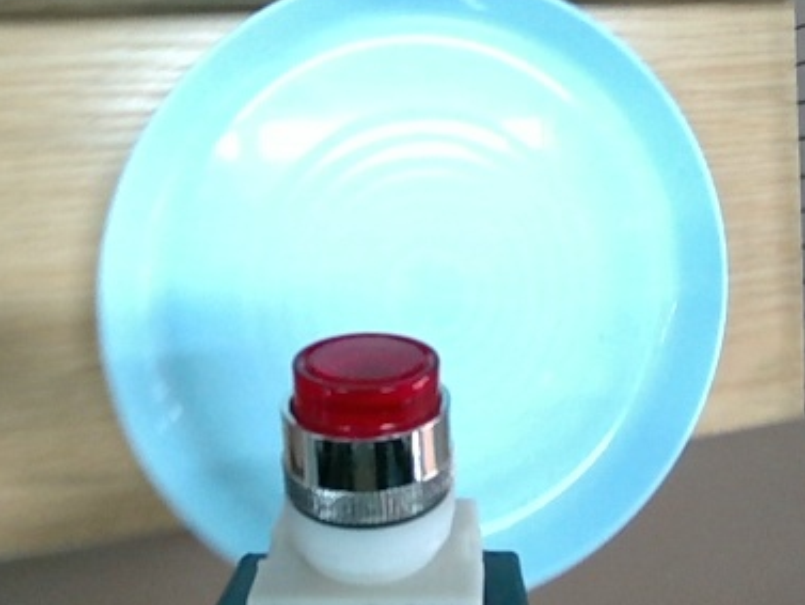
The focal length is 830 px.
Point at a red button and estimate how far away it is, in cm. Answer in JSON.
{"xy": [361, 385], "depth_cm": 12.7}
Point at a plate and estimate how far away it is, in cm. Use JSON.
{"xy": [428, 154], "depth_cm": 28.1}
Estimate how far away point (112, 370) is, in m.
0.252
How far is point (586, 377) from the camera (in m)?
0.288
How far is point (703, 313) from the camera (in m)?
0.281
